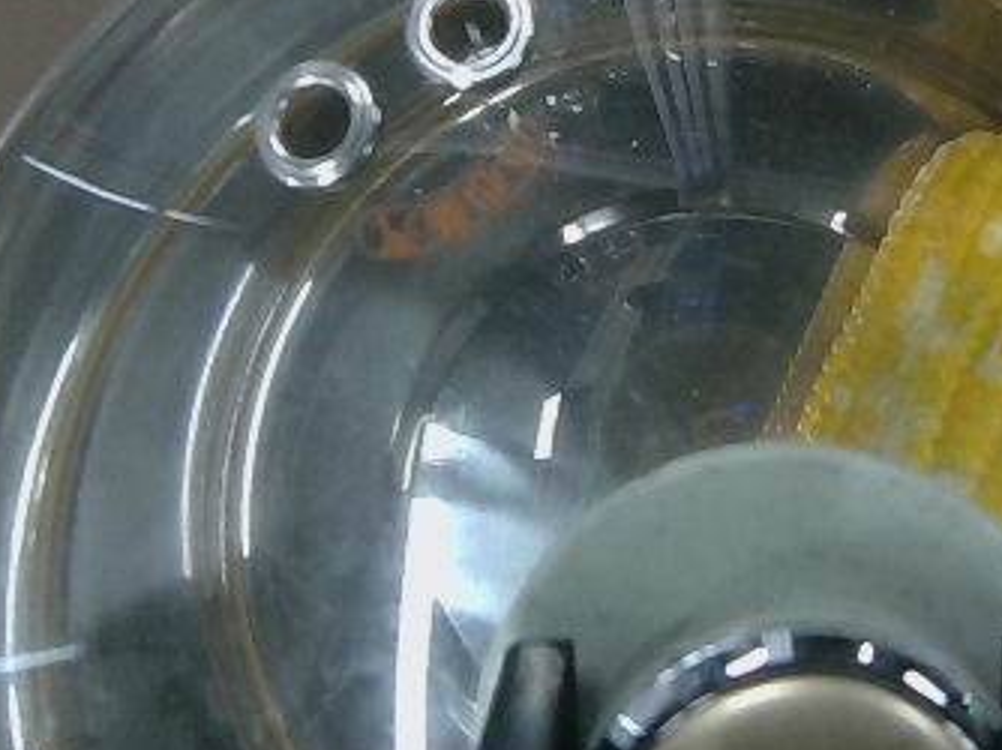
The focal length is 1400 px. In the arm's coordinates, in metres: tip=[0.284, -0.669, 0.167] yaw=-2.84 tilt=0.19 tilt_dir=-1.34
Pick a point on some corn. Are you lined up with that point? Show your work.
Corn: pixel (997, 313)
Going straight down, the gripper lands at: (786, 712)
Offset right in the image ≈ 0.042 m
Offset up in the image ≈ 0.044 m
Image right, in the arm's axes = (cos(yaw), sin(yaw)) = (cos(-2.84), sin(-2.84)) = (-0.955, -0.297)
Image up, in the arm's axes = (-sin(yaw), cos(yaw)) = (0.297, -0.955)
Move = offset right × image right + offset up × image up = 0.042 × (-0.955, -0.297) + 0.044 × (0.297, -0.955) = (-0.027, -0.054) m
New position = tip + move = (0.284, -0.669) + (-0.027, -0.054) = (0.257, -0.723) m
Length of the move = √((-0.027)² + (-0.054)²) = 0.060 m
Lined up (within 0.02 m)? 0.060 ≥ 0.02, so no
